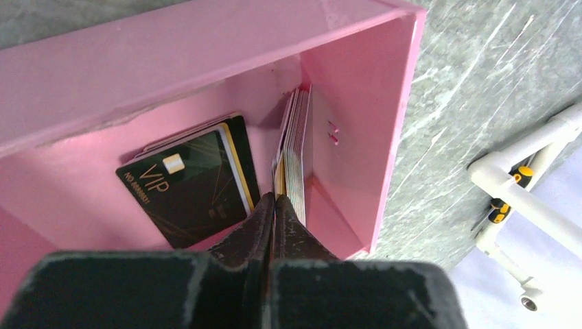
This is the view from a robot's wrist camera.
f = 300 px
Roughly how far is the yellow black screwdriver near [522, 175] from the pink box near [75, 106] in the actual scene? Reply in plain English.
Taking depth into account, the yellow black screwdriver near [522, 175] and the pink box near [75, 106] are 60.1 centimetres apart.

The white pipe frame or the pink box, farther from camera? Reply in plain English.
Given the white pipe frame and the pink box, the farther one from the lens is the white pipe frame.

